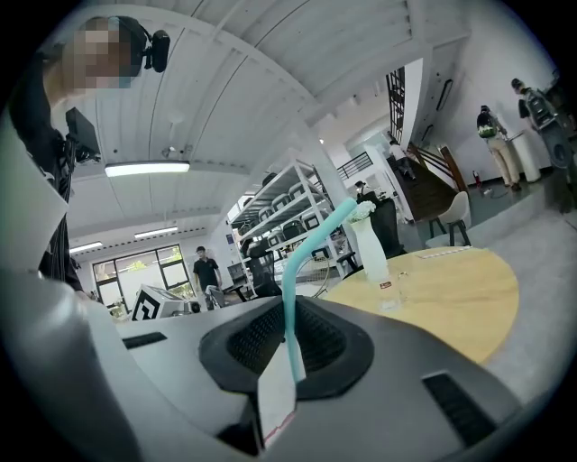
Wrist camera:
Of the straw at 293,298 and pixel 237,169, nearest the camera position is the straw at 293,298.
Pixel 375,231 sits 1.22m from the camera.
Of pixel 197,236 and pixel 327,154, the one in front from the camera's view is pixel 327,154.
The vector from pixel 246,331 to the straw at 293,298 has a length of 0.04m.
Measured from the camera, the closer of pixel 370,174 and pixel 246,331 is pixel 246,331.
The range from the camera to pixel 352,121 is 4.96m.
